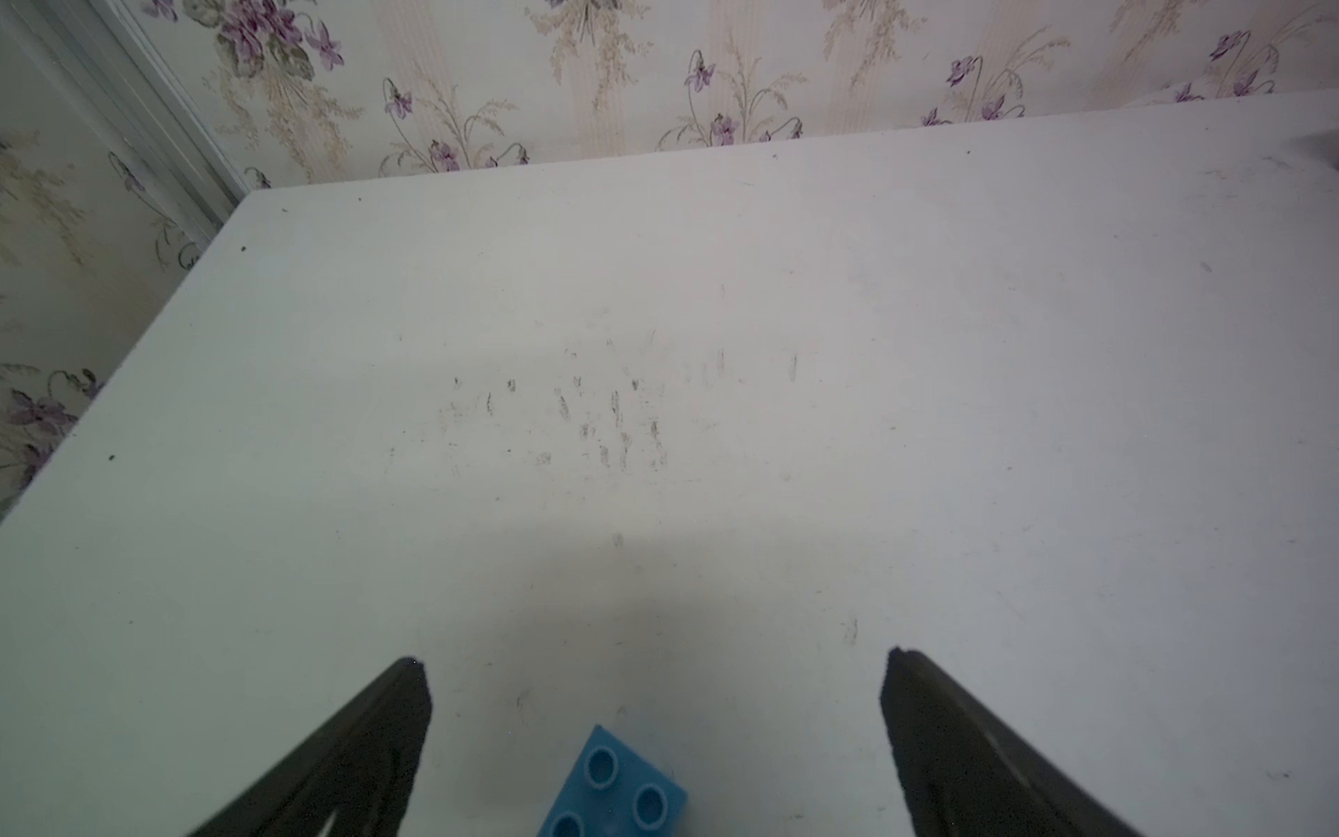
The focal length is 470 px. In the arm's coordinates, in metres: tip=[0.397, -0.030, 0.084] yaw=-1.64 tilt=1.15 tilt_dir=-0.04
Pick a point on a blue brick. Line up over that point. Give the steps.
Blue brick: pixel (616, 797)
Going straight down, the gripper lands at: (678, 732)
Gap right in the image ≈ -0.017 m
Gap up in the image ≈ -0.016 m
Image right, in the arm's axes = (cos(yaw), sin(yaw)) = (cos(-1.64), sin(-1.64)) = (-0.069, -0.998)
Image up, in the arm's axes = (-sin(yaw), cos(yaw)) = (0.998, -0.069)
Move = gap right × image right + gap up × image up = -0.017 × (-0.069, -0.998) + (-0.016) × (0.998, -0.069) = (-0.015, 0.018) m
New position = tip + move = (0.397, -0.030) + (-0.015, 0.018) = (0.382, -0.012) m
Length of the move = √((-0.015)² + 0.018²) = 0.023 m
Lined up already (within 0.02 m)? 0.023 ≥ 0.02, so no
